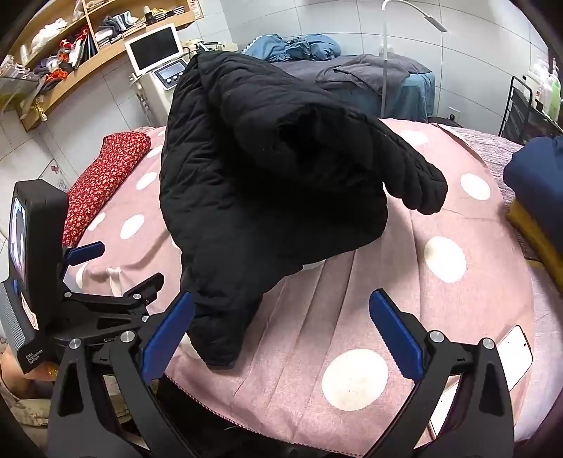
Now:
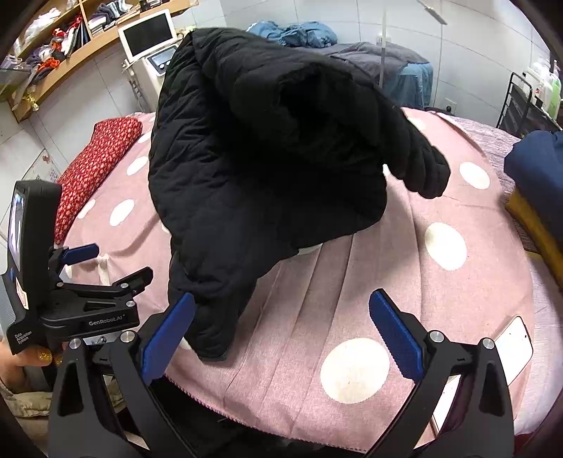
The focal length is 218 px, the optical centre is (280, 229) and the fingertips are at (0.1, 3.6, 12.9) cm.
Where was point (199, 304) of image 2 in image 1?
[209, 317]
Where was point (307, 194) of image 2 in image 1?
[309, 214]
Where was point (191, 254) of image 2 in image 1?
[202, 272]
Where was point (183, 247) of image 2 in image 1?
[195, 265]
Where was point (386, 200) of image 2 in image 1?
[387, 217]
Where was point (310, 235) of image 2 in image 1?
[313, 252]
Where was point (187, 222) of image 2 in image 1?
[197, 241]
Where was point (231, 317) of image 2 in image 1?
[238, 329]
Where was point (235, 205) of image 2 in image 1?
[241, 225]
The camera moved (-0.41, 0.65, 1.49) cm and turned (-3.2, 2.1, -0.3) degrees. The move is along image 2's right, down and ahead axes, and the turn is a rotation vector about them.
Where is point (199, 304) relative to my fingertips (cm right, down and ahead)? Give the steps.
Same point in image 1: (209, 317)
Lens distortion: too large to triangulate
Estimated depth ≈ 16.5 cm
Right of the camera ≈ -6.8 cm
Down from the camera ≈ 6.3 cm
From the fingertips = (right, down, depth) - fingertips = (-6.8, 6.3, 16.5) - (0.1, 3.6, 12.9) = (-6.9, 2.7, 3.6) cm
Between the fingers? no
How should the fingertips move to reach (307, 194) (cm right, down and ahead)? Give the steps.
Same point in image 1: (309, 214)
Lens distortion: small
Corrected for the turn = (309, 214) rotated by (3.2, -2.1, 0.3) degrees = (301, 202)
Disparity in y = 202 - 194 = 8 px, too small to triangulate
Estimated depth ≈ 22.5 cm
Right of the camera = (x - centre x) * depth / focal length = (307 - 280) * 22.5 / 218 = 2.8 cm
Down from the camera = (y - centre y) * depth / focal length = (194 - 229) * 22.5 / 218 = -3.6 cm
From the fingertips = (right, down, depth) - fingertips = (2.8, -3.6, 22.5) - (0.1, 3.6, 12.9) = (2.7, -7.2, 9.6) cm
Between the fingers? no
